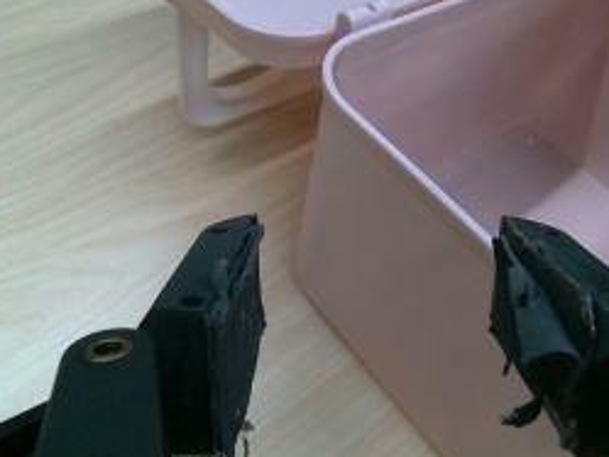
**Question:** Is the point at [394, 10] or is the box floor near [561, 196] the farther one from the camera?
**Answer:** The box floor near [561, 196]

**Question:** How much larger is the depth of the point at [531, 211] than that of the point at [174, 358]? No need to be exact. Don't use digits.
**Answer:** Twenty-four centimetres

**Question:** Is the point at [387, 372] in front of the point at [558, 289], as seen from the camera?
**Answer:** No

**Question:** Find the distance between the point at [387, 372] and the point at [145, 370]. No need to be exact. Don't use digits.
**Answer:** Seventeen centimetres

